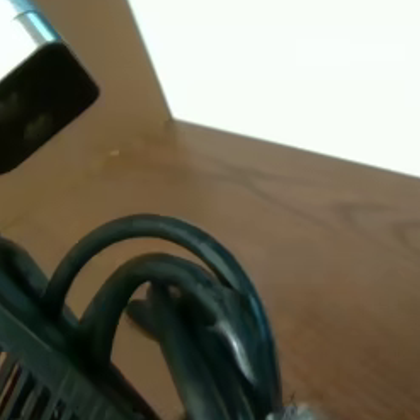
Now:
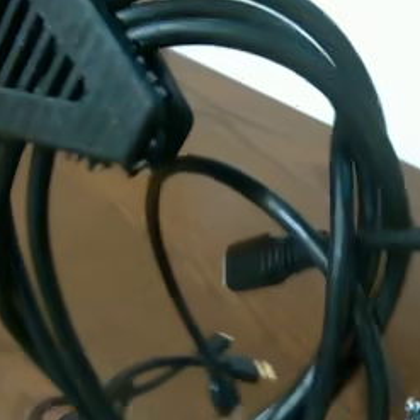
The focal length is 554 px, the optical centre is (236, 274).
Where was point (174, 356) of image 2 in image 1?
out of view
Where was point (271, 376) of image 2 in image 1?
out of view
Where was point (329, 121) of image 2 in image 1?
[343, 156]
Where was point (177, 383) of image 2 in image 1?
out of view
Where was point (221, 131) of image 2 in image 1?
[239, 191]
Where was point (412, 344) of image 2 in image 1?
out of view
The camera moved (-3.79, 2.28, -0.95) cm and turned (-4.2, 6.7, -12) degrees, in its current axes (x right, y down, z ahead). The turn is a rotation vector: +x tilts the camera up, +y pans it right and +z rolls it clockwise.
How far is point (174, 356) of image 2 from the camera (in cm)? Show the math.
Match in image 1: out of view, so can't triangulate
Depth by eye ≈ 53.9 cm
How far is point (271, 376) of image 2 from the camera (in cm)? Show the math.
Match in image 1: out of view, so can't triangulate
Depth by eye ≈ 51.8 cm
